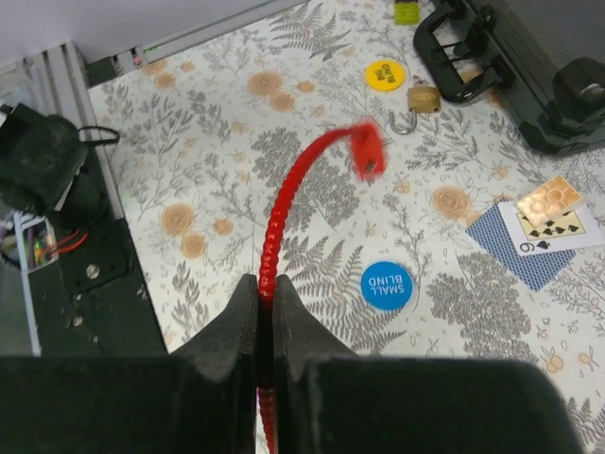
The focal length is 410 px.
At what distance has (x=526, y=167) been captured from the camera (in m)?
0.472

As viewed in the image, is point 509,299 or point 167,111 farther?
point 167,111

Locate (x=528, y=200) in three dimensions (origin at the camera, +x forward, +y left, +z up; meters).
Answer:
(0.443, -0.234, 0.027)

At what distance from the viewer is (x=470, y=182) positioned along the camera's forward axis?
467mm

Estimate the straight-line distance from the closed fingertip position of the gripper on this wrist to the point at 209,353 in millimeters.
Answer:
73

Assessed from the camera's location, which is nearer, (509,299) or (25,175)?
(25,175)

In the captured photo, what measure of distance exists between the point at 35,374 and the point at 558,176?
483 millimetres

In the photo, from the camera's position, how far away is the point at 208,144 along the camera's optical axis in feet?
1.650

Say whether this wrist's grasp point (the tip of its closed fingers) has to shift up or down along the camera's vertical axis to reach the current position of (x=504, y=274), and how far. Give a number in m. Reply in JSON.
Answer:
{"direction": "down", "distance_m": 0.027}

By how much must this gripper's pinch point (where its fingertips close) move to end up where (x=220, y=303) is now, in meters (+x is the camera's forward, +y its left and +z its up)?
(0.266, 0.071, -0.058)

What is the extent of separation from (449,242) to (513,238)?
0.210 ft

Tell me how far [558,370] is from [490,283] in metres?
0.092

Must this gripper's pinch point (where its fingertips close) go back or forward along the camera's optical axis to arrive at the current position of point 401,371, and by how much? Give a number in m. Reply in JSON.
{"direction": "back", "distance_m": 0.115}

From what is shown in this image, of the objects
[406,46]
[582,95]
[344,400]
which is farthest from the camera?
[406,46]

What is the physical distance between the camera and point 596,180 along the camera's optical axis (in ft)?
1.517

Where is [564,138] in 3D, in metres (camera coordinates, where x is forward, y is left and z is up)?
(0.431, -0.262, 0.089)

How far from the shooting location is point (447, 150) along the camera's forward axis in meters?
0.485

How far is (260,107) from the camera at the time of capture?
526 millimetres

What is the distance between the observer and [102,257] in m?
0.432

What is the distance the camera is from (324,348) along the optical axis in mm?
81

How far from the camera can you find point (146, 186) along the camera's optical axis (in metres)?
0.479

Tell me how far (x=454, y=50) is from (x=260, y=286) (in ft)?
1.653

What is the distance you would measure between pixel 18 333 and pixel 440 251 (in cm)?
45.0

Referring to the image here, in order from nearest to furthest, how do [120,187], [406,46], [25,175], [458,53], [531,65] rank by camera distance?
[25,175] → [531,65] → [120,187] → [458,53] → [406,46]

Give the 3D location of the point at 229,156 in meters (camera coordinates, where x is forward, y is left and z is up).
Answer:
(0.494, 0.090, 0.086)

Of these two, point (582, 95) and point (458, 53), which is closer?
point (582, 95)

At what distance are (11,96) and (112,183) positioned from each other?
0.245 meters
